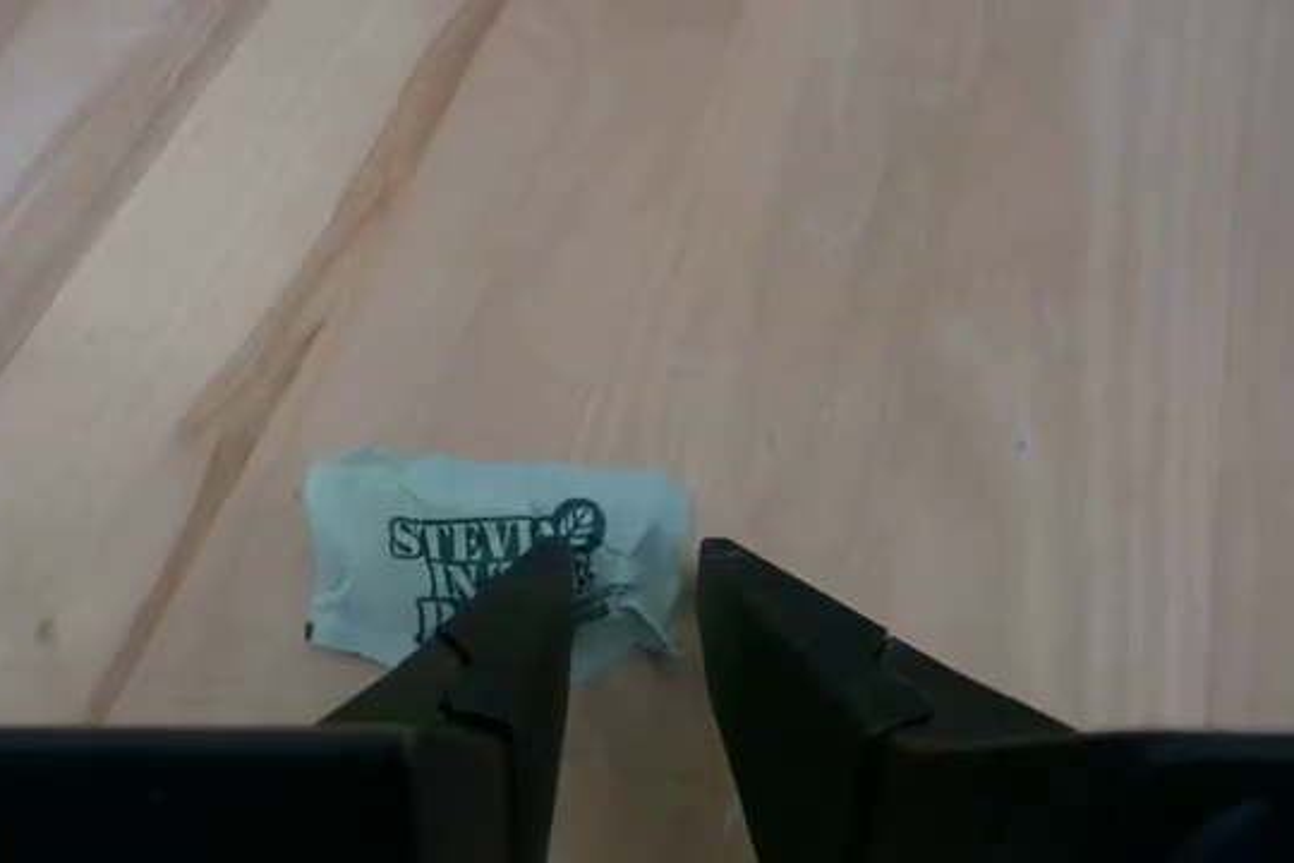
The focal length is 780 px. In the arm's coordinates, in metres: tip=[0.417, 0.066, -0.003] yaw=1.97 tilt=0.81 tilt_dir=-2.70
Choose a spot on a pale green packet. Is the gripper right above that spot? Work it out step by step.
Pale green packet: pixel (425, 523)
Going straight down, the gripper lands at: (629, 566)
Error right in the image ≈ -0.029 m
Error up in the image ≈ 0.006 m
Image right, in the arm's axes = (cos(yaw), sin(yaw)) = (cos(1.97), sin(1.97)) = (-0.389, 0.921)
Image up, in the arm's axes = (-sin(yaw), cos(yaw)) = (-0.921, -0.389)
Move = error right * image right + error up * image up = -0.029 * (-0.389, 0.921) + 0.006 * (-0.921, -0.389) = (0.006, -0.029) m
New position = tip + move = (0.417, 0.066) + (0.006, -0.029) = (0.423, 0.037) m
Distance to move = sqrt(0.006^2 + (-0.029)^2) = 0.030 m
Lined up (within 0.02 m)? 0.030 >= 0.02, so no
